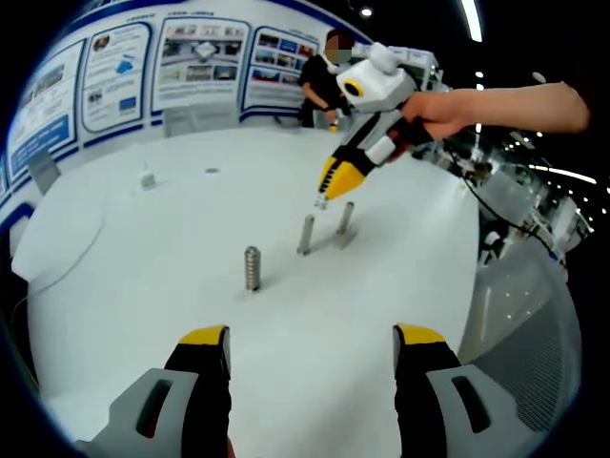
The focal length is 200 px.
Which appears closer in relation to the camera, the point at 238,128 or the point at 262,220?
the point at 262,220

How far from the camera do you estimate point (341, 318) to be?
20.3 centimetres

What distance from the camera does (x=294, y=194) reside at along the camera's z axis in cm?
41.2

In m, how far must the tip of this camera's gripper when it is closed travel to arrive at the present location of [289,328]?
0.080

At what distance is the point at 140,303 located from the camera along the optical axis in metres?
0.156

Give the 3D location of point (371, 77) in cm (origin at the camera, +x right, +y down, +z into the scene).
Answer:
(6.6, -16.4, 15.9)

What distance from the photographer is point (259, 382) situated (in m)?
0.135

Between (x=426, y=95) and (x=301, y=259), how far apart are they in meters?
0.267

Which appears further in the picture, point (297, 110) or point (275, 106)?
point (297, 110)

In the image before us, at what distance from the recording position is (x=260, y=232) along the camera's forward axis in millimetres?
295

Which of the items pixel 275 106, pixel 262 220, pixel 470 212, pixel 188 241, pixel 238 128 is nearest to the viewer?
pixel 188 241

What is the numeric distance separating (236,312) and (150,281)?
11.9 centimetres

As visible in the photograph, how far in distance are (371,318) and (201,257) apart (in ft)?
0.721

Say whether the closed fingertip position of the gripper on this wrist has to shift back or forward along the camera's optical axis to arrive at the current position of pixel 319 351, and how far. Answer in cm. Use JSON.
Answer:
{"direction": "forward", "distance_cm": 5.4}

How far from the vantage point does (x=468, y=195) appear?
0.845 m

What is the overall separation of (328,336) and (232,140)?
2.551ft

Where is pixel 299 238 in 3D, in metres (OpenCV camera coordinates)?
(-0.013, 0.007, 0.300)

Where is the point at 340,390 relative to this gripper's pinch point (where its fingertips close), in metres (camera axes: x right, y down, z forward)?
(0.025, 0.081, 0.023)

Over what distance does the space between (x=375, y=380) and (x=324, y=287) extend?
0.123m

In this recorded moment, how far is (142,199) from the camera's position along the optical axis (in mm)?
303

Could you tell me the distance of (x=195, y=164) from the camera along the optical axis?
47.0 cm

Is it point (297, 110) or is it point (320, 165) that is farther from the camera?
point (297, 110)

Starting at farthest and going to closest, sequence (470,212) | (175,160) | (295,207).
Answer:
(470,212), (175,160), (295,207)

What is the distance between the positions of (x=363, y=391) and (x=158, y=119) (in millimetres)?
2238

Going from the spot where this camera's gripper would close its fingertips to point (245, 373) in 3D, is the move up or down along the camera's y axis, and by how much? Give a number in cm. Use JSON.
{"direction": "down", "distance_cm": 6.2}

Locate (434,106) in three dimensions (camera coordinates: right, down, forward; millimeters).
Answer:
(150, -152, 172)

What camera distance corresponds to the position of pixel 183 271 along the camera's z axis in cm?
20.9
